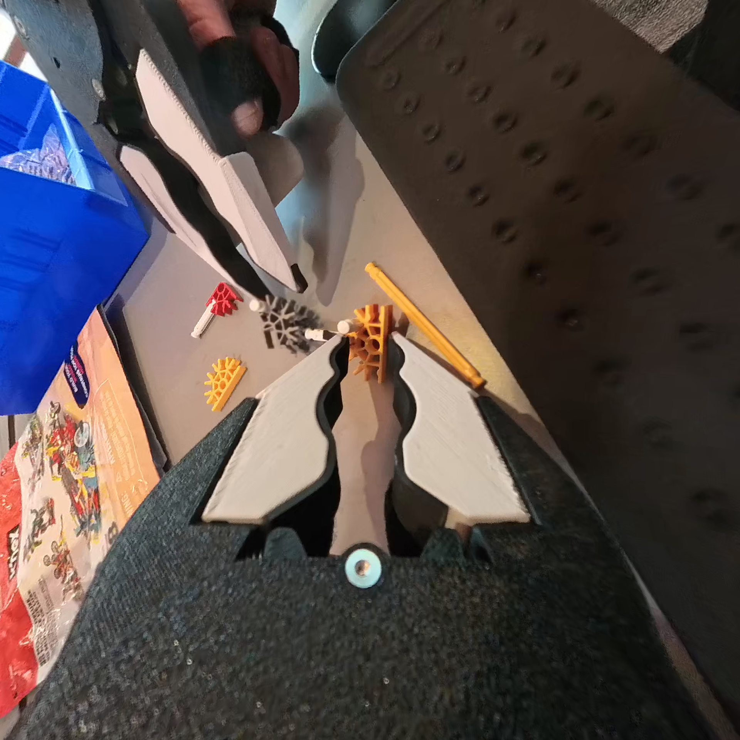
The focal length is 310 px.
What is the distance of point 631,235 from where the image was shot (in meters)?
0.104

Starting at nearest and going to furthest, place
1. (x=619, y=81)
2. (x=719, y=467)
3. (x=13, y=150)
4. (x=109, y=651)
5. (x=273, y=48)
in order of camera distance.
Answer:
(x=109, y=651), (x=719, y=467), (x=619, y=81), (x=273, y=48), (x=13, y=150)

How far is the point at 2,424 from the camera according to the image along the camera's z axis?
15.88 inches

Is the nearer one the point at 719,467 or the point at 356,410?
the point at 719,467

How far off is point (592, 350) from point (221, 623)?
12.2 centimetres

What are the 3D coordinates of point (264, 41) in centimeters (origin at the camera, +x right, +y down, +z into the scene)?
(-5.2, -16.1, 15.2)

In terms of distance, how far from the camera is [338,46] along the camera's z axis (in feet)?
0.648

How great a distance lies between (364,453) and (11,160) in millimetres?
431

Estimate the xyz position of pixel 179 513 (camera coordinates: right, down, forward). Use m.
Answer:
(-0.039, 0.029, 0.063)

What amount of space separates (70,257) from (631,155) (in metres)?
0.371

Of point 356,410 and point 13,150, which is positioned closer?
point 356,410

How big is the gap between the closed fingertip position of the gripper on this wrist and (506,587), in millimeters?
116

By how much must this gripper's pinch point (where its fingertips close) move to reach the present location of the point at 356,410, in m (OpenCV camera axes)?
(-0.007, 0.037, 0.015)

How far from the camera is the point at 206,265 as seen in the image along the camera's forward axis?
0.795 ft

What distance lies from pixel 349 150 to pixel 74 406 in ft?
1.072

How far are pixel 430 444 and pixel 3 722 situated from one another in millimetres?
546

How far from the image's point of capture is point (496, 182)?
127 millimetres

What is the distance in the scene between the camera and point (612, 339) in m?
0.103

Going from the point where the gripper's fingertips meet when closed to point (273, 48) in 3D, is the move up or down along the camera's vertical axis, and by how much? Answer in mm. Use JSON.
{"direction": "up", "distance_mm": 145}

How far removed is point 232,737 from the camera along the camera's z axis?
0.036 metres

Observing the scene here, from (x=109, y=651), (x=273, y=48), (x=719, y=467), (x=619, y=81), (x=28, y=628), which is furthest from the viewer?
(x=28, y=628)

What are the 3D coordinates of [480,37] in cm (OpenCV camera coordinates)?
(4.9, -14.7, 13.8)

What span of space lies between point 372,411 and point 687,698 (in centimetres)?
12.9

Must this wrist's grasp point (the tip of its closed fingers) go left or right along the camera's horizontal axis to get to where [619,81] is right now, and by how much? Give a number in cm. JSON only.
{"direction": "right", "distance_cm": 8.9}

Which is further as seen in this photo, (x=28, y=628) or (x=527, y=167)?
(x=28, y=628)

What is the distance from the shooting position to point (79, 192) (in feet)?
0.749

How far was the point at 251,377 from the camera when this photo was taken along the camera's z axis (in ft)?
0.673
